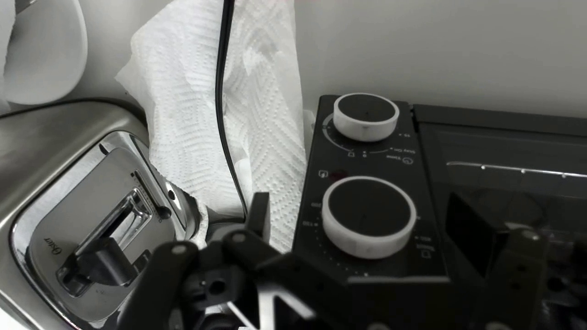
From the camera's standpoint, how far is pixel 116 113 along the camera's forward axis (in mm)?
294

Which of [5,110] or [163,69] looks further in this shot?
[5,110]

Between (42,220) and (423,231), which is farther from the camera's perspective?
(42,220)

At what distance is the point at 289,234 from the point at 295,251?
0.335 feet

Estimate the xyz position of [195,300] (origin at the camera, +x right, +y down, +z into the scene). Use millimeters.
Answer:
(-32, 43, 109)

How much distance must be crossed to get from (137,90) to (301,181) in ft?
0.556

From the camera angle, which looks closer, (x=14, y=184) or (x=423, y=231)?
(x=423, y=231)

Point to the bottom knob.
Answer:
(365,117)

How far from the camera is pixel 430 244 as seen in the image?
0.159m

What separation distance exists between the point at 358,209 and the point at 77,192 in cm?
20.7

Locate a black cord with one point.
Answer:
(221, 101)

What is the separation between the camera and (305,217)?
0.561 ft

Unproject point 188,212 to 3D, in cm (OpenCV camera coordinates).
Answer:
(-11.2, 4.8, 34.8)

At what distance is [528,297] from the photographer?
80 mm

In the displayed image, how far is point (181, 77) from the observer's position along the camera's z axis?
0.929ft

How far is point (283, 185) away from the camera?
0.803ft

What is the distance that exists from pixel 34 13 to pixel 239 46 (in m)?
0.171

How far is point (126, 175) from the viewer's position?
0.945 ft

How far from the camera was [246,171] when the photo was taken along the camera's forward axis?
34.0cm
